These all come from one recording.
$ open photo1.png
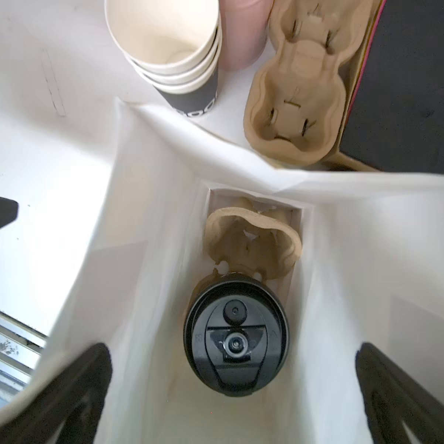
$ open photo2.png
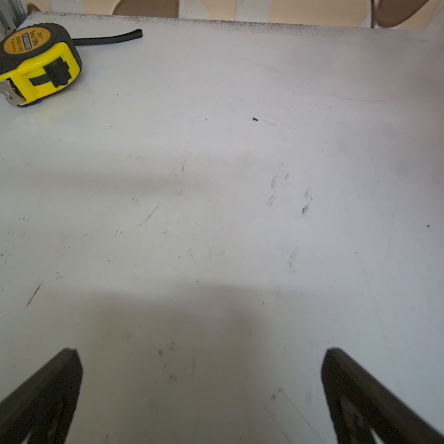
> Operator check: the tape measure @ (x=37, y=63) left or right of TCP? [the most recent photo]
Left
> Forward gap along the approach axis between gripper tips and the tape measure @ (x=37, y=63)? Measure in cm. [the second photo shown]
Approximately 18.0 cm
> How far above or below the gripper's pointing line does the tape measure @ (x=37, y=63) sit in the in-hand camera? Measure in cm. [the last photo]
Up 10.5 cm
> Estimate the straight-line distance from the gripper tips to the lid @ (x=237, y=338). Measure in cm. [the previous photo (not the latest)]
Approximately 8.2 cm
